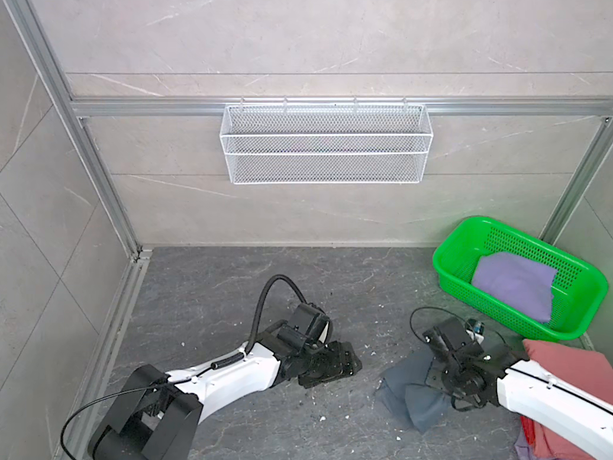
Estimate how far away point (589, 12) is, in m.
0.81
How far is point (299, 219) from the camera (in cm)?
119.8
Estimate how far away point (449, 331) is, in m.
0.68
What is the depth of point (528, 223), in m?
1.21
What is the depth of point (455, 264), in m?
1.18
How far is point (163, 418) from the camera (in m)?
0.47
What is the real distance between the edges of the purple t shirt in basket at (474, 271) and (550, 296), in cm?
19.4
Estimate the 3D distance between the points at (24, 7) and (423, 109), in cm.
77.4
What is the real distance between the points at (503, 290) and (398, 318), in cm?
27.7
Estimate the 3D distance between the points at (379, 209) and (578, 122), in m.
0.50
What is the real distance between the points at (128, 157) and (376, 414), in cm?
83.5
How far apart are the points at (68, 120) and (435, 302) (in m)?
0.95
